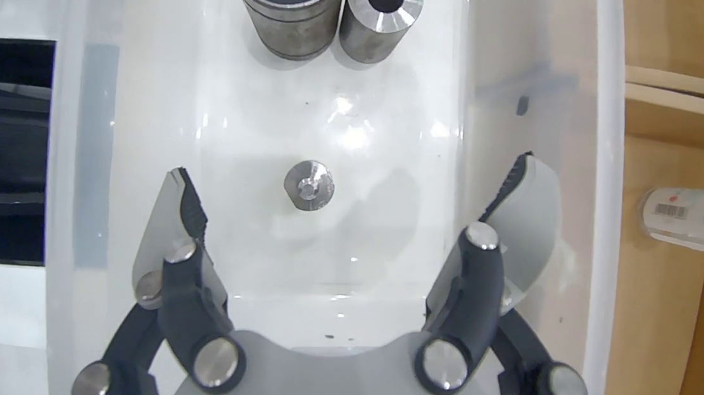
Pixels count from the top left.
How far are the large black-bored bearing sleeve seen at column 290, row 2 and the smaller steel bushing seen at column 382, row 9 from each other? 0.055 m
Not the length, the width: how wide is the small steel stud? 0.023 m
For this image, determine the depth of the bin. 0.109 m
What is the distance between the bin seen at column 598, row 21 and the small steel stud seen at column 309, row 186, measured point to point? 0.136 m
